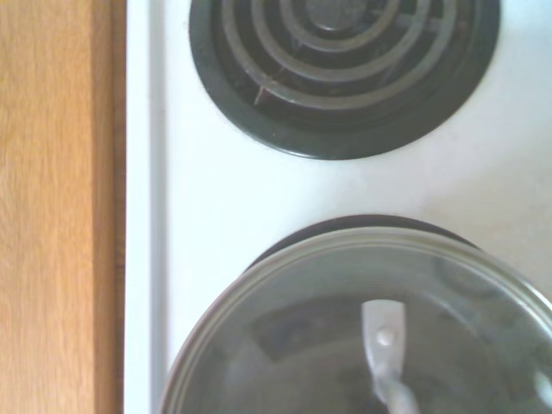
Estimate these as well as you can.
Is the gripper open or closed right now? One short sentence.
Can't tell, the gripper isn't visible in this frame.

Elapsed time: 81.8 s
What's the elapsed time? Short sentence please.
The elapsed time is 81.8 s.

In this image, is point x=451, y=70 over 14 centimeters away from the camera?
yes

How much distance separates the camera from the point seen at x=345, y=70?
31.6 centimeters

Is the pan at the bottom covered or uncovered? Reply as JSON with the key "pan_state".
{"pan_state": "covered"}

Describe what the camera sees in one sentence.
A white stovetop seen from above, with a bare coil burner at the top, a glass-lidded pan at the bottom and a wooden surface along the left.

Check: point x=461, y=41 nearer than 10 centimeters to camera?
no

